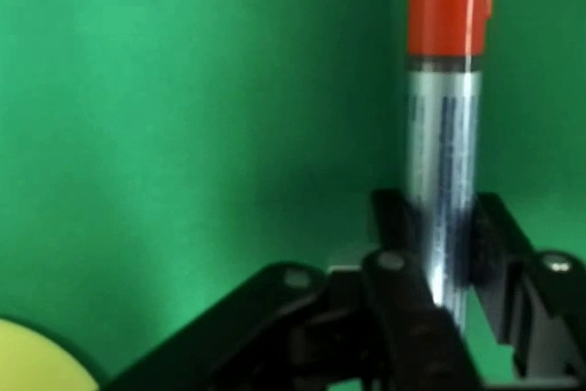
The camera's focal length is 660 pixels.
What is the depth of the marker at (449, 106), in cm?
15.3
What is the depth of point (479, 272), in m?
0.160
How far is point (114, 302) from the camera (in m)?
0.181
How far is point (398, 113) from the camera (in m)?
0.177
